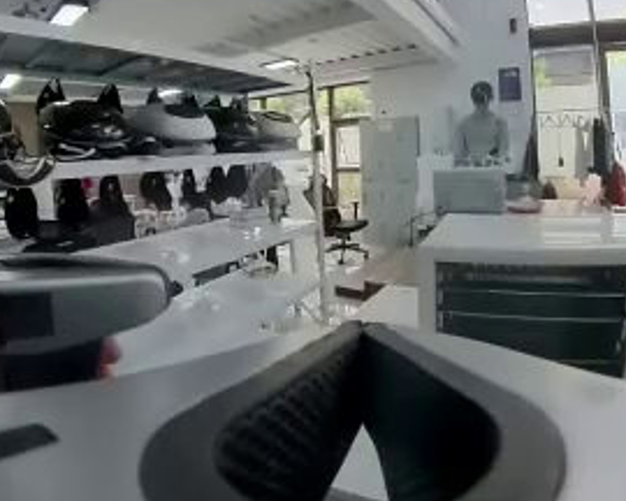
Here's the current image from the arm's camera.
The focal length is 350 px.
1. What is the true 3D distance from the point at 552,258 to the white oven located at 557,291? In meters, please.
0.06 meters
2. What is the true 3D distance from the point at 441,110 to the point at 569,172? In meters, please.
2.01 meters
3. For this image, determine the depth of the white oven located at 557,291. In meters, please.
0.48 meters
